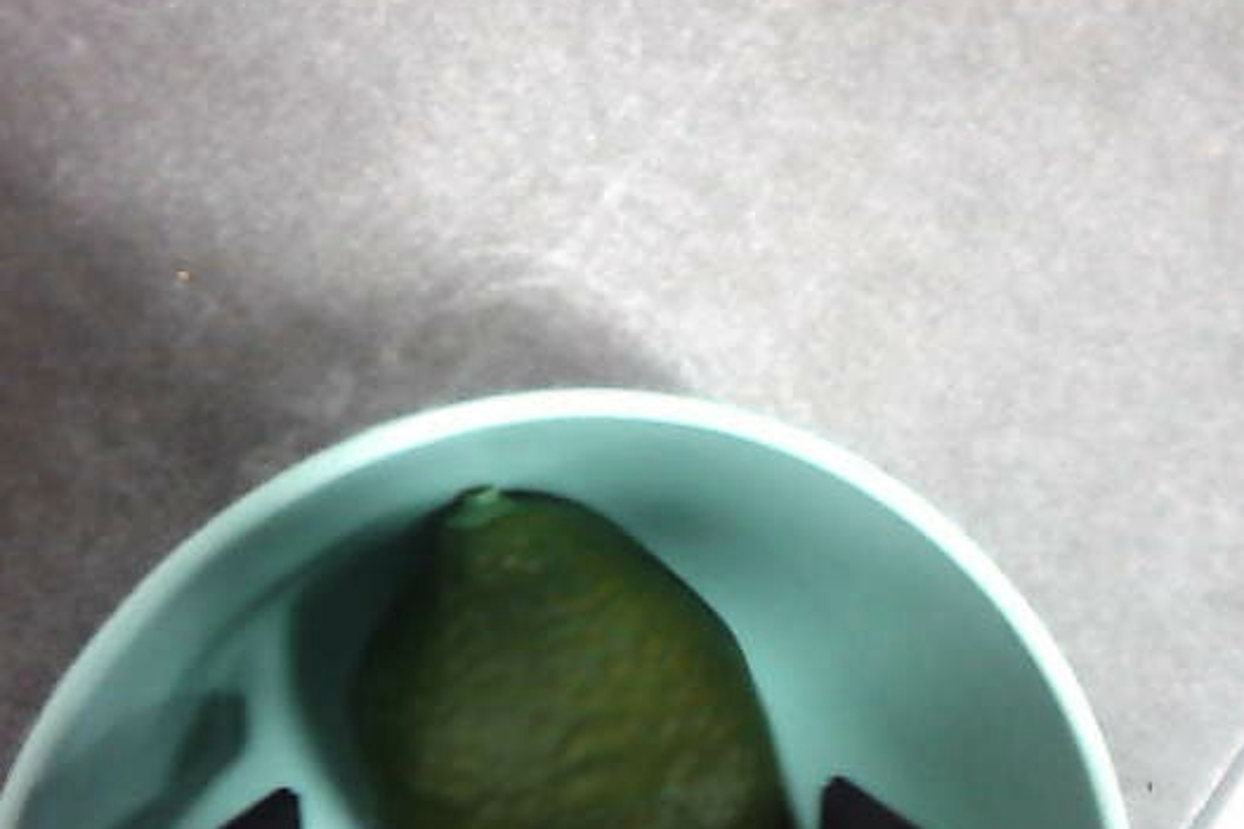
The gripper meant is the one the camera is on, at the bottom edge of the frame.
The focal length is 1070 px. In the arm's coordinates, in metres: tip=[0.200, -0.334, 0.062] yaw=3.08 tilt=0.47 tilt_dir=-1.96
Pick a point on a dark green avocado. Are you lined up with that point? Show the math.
Dark green avocado: at (584, 790)
Going straight down, the gripper lands at: (573, 814)
Offset right in the image: about -0.001 m
Offset up in the image: about 0.004 m
Image right, in the arm's axes = (cos(yaw), sin(yaw)) = (cos(3.08), sin(3.08)) = (-0.998, 0.062)
Image up, in the arm's axes = (-sin(yaw), cos(yaw)) = (-0.062, -0.998)
Move = offset right * image right + offset up * image up = -0.001 * (-0.998, 0.062) + 0.004 * (-0.062, -0.998) = (0.001, -0.004) m
Goal = tip + move = (0.200, -0.334) + (0.001, -0.004) = (0.201, -0.338) m
Distance to move = sqrt(0.001^2 + (-0.004)^2) = 0.004 m
Lined up (within 0.02 m)? 0.004 < 0.02, so yes
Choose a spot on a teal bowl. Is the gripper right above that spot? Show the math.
Teal bowl: at (938, 627)
Going straight down, the gripper lands at: (573, 814)
Offset right in the image: about 0.043 m
Offset up in the image: about 0.021 m
Image right, in the arm's axes = (cos(yaw), sin(yaw)) = (cos(3.08), sin(3.08)) = (-0.998, 0.062)
Image up, in the arm's axes = (-sin(yaw), cos(yaw)) = (-0.062, -0.998)
Move = offset right * image right + offset up * image up = 0.043 * (-0.998, 0.062) + 0.021 * (-0.062, -0.998) = (-0.044, -0.018) m
Goal = tip + move = (0.200, -0.334) + (-0.044, -0.018) = (0.156, -0.352) m
Distance to move = sqrt((-0.044)^2 + (-0.018)^2) = 0.048 m
Lined up (within 0.02 m)? 0.048 >= 0.02, so no
